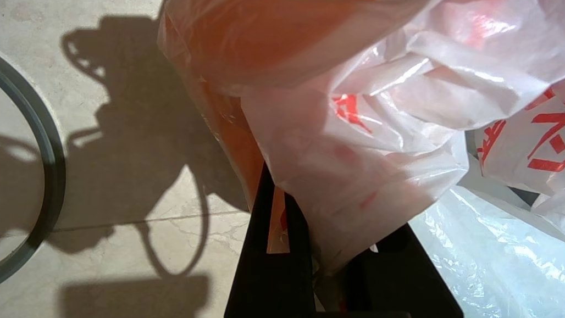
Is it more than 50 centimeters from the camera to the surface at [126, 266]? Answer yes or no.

no

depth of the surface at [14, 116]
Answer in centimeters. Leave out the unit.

31.8

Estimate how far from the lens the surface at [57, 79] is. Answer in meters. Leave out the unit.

0.323

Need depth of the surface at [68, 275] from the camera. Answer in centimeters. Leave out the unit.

36.1

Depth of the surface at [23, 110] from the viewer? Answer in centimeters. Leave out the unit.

31.7

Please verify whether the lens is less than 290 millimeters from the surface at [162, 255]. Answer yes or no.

no

